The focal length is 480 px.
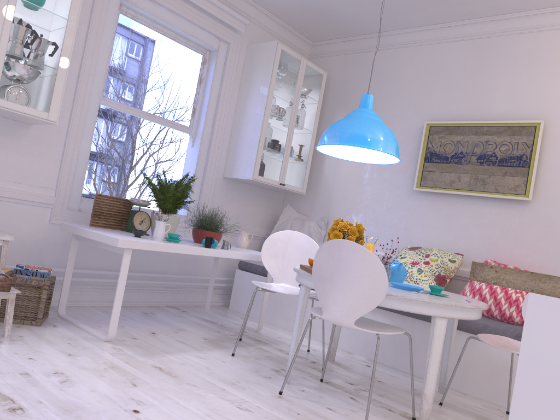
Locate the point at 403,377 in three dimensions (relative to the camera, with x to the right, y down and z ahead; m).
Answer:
(0.84, 1.13, 3.29)

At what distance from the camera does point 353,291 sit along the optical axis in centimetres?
230

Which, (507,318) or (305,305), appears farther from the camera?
(507,318)

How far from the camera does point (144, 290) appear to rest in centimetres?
413

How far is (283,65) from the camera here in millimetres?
4568

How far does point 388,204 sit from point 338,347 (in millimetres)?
1460

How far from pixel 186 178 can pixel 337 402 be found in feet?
6.25

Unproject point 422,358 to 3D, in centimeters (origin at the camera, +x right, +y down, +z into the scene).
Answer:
(99, 103, 338)

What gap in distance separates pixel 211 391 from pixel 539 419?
1667 mm

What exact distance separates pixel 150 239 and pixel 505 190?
2.74m

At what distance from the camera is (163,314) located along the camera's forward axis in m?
3.89

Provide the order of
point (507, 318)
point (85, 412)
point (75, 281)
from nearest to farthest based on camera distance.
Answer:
1. point (85, 412)
2. point (507, 318)
3. point (75, 281)

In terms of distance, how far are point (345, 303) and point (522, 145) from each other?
2.38 meters

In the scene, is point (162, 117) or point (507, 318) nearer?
point (507, 318)

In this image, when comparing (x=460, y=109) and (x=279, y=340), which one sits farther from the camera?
(x=460, y=109)

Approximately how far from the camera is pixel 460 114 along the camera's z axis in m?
4.23

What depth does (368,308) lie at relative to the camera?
2284 mm

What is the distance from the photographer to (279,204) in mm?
5348

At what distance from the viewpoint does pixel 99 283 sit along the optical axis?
382 cm

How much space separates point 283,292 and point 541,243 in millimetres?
2052

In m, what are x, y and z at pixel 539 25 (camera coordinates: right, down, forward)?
(2.09, -1.48, 3.90)

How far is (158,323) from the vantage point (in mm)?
3549

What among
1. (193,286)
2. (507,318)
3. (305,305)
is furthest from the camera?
(193,286)
